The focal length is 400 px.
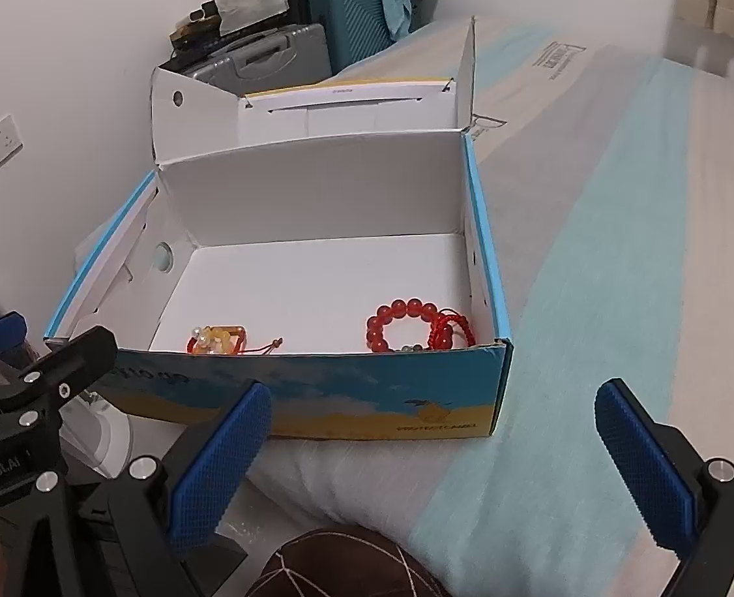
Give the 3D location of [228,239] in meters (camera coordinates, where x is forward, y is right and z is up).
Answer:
(0.445, -0.163, 0.065)

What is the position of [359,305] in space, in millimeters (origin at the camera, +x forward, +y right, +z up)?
(361, -7, -6)

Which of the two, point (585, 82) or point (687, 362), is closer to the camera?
point (687, 362)

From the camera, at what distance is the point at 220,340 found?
13.31 inches

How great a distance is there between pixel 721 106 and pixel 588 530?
0.99 metres

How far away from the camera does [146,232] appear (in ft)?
1.21

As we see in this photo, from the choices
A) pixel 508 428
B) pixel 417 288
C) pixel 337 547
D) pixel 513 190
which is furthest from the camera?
pixel 513 190

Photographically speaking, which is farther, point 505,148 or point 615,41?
point 615,41

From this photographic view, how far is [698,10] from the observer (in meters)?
0.56

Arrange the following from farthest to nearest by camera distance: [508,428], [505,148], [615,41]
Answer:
1. [615,41]
2. [505,148]
3. [508,428]

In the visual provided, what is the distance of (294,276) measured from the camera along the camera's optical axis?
400mm

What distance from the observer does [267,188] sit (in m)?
0.39

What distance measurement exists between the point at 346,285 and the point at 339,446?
15.6cm

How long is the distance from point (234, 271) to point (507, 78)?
0.73 m

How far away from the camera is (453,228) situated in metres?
0.40

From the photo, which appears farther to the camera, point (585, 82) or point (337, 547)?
point (585, 82)

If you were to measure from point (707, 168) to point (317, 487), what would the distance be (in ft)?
2.31

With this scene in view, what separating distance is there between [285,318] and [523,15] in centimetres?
124.1

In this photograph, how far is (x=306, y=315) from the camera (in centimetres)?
36.3

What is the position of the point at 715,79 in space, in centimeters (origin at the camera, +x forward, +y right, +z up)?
(66.1, 93.3, 60.5)

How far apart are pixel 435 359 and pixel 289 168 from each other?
26.3 centimetres

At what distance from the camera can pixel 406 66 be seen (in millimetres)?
851

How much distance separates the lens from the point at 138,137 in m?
0.89
